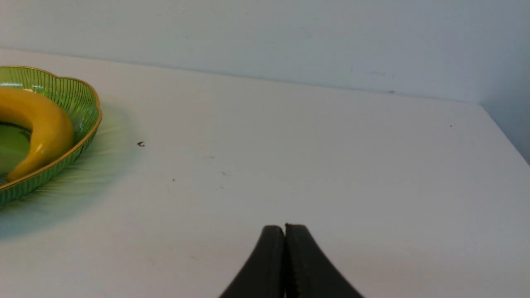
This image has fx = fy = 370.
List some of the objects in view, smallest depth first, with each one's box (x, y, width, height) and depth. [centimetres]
1. yellow banana: [0, 87, 74, 95]; 35.9 cm
2. green bowl: [0, 66, 102, 141]; 42.0 cm

